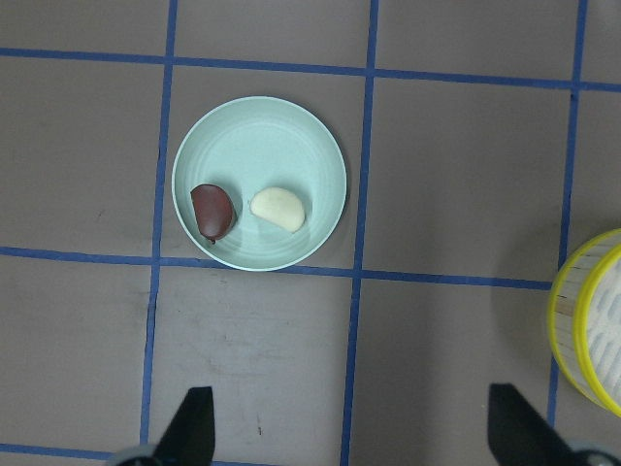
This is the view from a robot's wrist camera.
Query: I'd like the distance from the camera to the cream-white bun at [278, 209].
Result: ~49.9 centimetres
Query: Range to the dark reddish-brown bun at [214, 213]?
Result: ~50.3 centimetres
Query: Can you tell how far the pale green plate at [262, 126] is from the camera?
Result: ~53.8 centimetres
Query: How far off is the point at [264, 257] from whoever took this picture?
Result: ~53.2 centimetres
Query: I want to know how far the point at [143, 24] is from the camera.
Result: ~54.5 centimetres
Query: Depth estimate for the point at [363, 315], please.
Result: ~53.8 centimetres
Query: How far is it from the cream-white bun at [278, 209] over to the pale green plate at [262, 126]?
Result: ~11.0 centimetres
